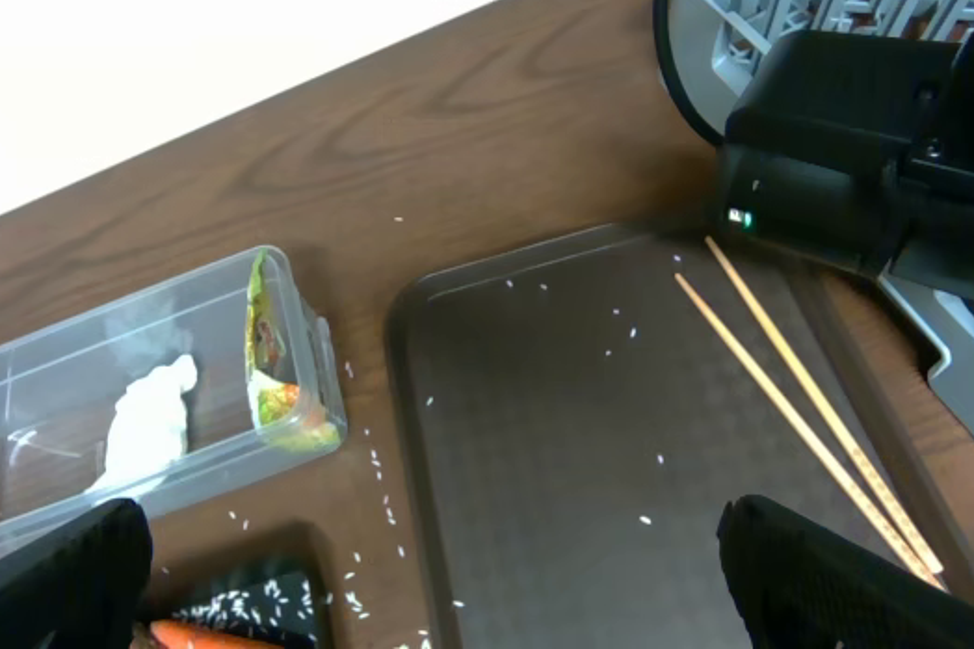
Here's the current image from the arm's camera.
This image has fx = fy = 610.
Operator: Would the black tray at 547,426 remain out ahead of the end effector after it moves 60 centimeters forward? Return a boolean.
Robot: False
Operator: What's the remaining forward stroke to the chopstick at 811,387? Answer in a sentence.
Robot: The fingertips would draw even with the chopstick at 811,387 after a forward move of 25.2 centimeters.
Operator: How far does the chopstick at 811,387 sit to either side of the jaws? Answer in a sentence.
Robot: The lateral move that lines the hand up with the chopstick at 811,387 is 23.7 centimeters to the right.
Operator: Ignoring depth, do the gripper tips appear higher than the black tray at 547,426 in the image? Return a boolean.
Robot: False.
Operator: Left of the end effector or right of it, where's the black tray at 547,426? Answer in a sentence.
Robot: In the photo, the black tray at 547,426 is found to the right of the gripper.
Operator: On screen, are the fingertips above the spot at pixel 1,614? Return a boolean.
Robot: True.
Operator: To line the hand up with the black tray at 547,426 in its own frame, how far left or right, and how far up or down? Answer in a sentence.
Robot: It's 7.4 centimeters to the right and 17.7 centimeters down in the gripper's frame.
